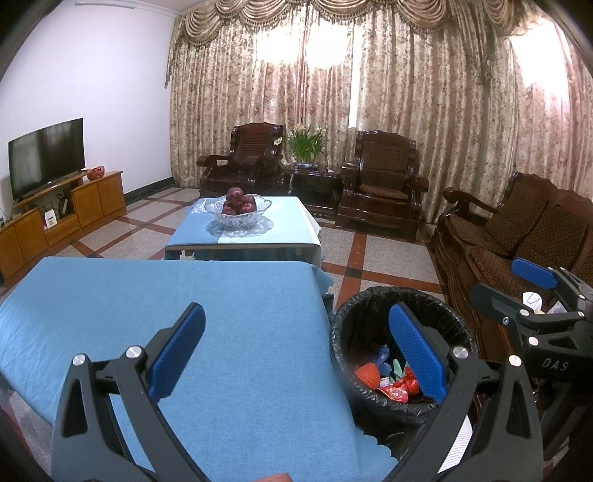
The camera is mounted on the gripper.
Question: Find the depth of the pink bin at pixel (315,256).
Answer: I can't find the pink bin in this picture.

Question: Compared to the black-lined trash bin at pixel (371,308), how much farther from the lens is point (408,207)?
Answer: How much farther point (408,207) is than the black-lined trash bin at pixel (371,308) from the camera: 1.36 m.

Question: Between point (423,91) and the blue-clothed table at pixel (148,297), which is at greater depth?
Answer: Seen from the camera, of point (423,91) and the blue-clothed table at pixel (148,297) the further one is point (423,91).

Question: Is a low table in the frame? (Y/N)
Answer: Y

